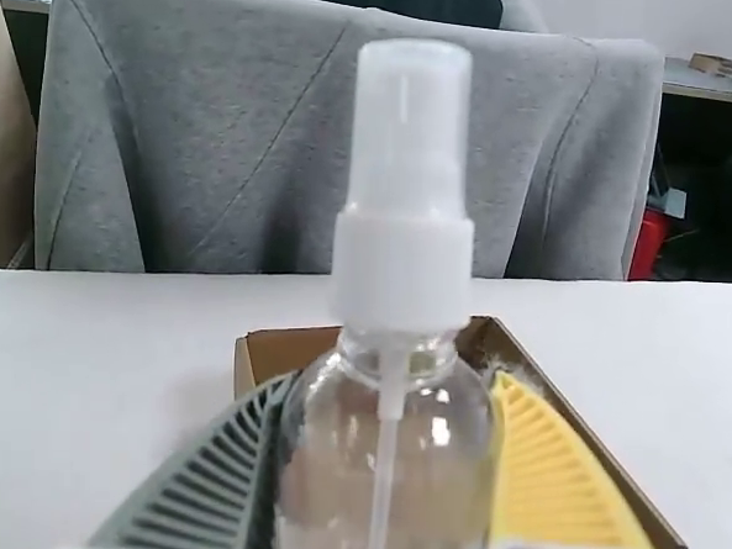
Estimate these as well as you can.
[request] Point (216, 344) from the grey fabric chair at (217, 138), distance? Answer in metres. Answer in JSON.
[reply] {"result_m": 0.157}
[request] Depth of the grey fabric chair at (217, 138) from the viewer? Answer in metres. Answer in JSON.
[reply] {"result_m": 0.421}
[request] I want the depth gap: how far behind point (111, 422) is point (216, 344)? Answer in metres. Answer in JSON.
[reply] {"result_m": 0.065}
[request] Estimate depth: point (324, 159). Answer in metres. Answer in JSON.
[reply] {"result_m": 0.438}
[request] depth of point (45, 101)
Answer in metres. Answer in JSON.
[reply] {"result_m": 0.401}
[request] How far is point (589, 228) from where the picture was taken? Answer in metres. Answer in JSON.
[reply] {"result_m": 0.524}
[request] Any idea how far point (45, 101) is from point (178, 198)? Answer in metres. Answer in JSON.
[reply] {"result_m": 0.111}
